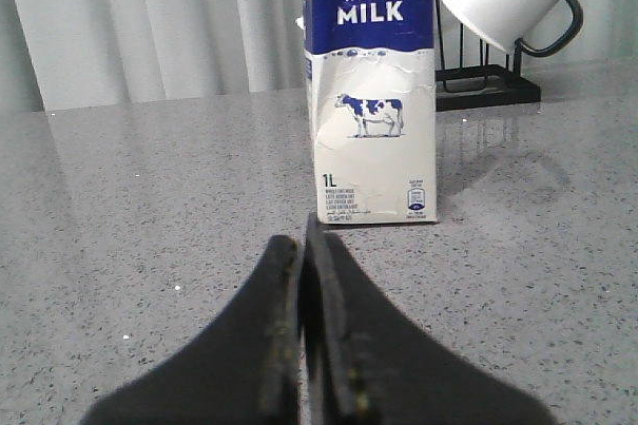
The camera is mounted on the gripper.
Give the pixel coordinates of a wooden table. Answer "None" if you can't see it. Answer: None
